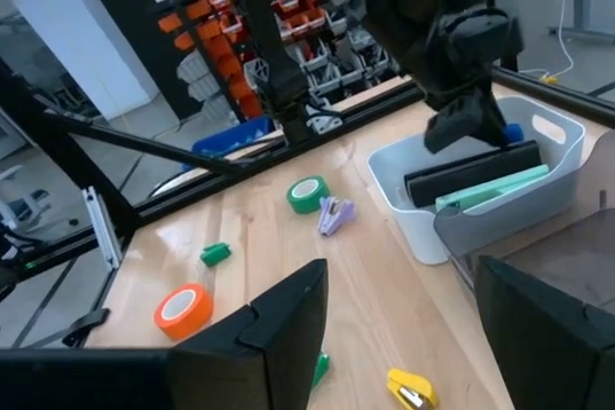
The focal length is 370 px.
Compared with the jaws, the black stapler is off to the right.
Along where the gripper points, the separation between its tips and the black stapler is 29.5 cm.
